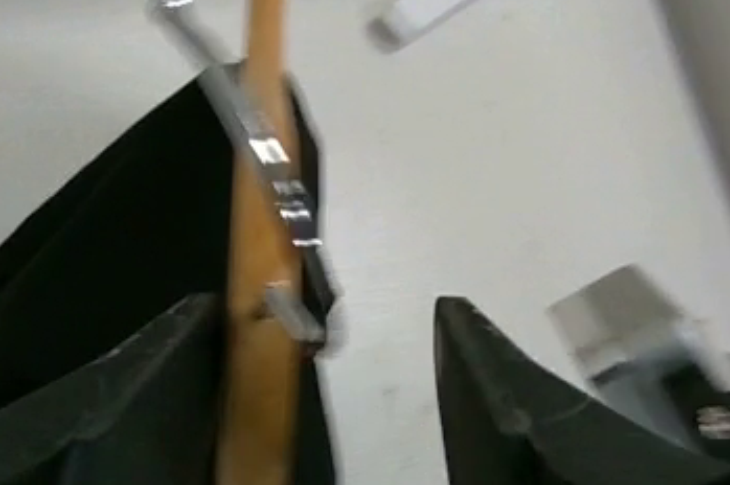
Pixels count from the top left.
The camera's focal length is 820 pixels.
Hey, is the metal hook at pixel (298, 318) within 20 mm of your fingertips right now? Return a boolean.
true
